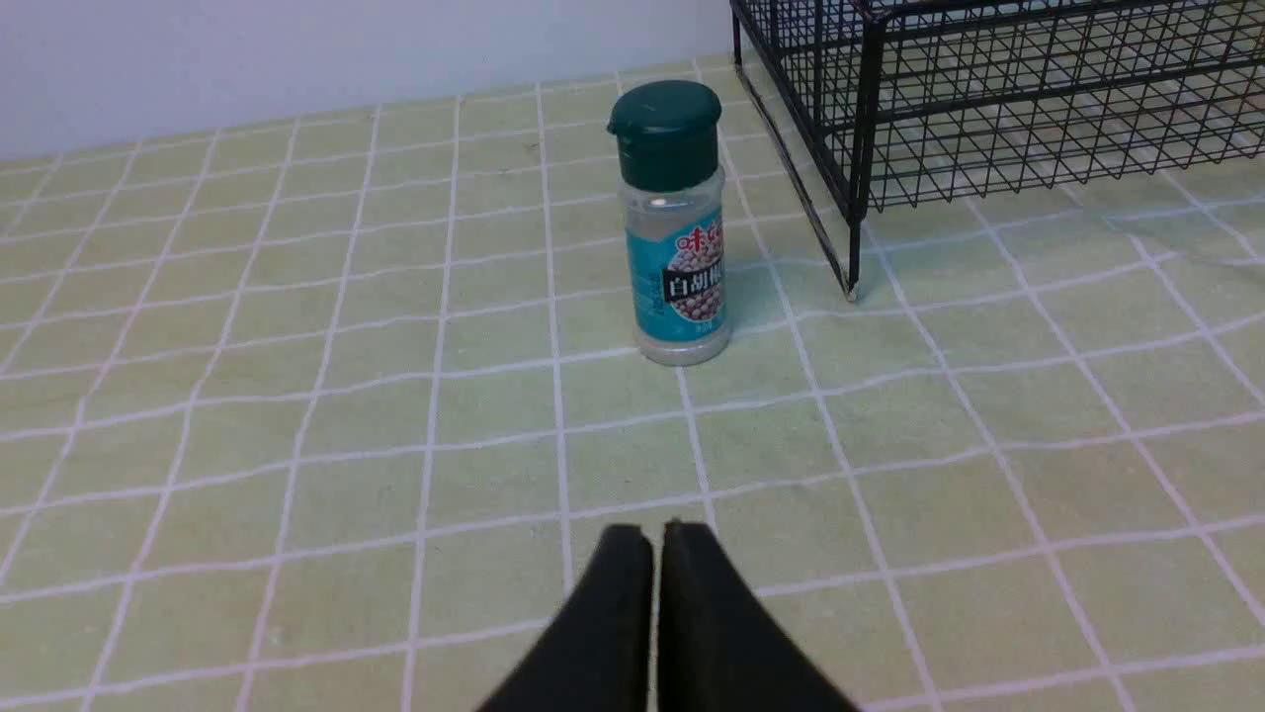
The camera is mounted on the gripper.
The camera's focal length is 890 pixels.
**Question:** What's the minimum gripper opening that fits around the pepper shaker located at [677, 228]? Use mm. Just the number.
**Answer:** 34

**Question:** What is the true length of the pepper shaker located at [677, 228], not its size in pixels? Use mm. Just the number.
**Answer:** 107

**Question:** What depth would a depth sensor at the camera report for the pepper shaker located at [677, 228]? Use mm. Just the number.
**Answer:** 305

